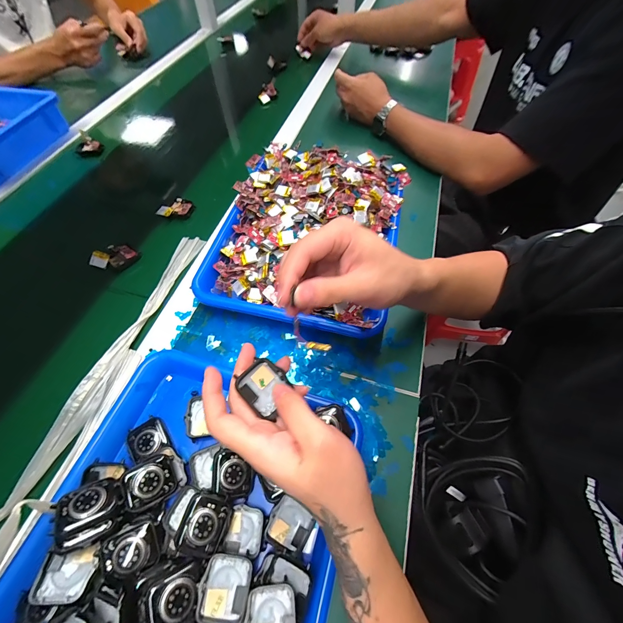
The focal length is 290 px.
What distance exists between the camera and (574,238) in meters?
0.29

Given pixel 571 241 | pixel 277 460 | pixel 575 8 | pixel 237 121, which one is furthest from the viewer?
pixel 237 121

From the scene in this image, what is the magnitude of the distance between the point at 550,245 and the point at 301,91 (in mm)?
960

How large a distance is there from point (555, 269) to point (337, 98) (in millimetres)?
555

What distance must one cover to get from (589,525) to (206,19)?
132.7 centimetres

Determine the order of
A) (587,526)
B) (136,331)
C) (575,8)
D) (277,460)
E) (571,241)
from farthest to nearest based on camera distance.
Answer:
1. (575,8)
2. (136,331)
3. (571,241)
4. (587,526)
5. (277,460)

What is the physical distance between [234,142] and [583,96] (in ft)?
3.73

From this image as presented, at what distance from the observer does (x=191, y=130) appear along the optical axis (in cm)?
154.5

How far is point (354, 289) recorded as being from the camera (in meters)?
0.22

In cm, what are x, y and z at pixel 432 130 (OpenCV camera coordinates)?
(21.1, -31.7, 50.7)

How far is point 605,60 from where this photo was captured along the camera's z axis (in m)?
0.36

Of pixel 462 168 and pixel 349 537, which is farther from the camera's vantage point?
pixel 462 168

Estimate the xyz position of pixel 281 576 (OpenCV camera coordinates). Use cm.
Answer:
(-2.5, 21.8, 23.8)

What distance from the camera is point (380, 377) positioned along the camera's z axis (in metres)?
0.34

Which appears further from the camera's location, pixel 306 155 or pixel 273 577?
pixel 306 155

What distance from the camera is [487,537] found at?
0.32m

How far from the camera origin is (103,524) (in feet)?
0.80

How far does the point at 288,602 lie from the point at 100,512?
169 millimetres

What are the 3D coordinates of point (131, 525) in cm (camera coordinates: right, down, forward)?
(-15.3, 18.2, 24.6)

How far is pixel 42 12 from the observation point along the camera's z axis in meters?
0.81

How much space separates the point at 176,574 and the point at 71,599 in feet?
0.25

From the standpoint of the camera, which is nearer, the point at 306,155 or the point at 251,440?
the point at 251,440

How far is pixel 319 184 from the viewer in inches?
16.48
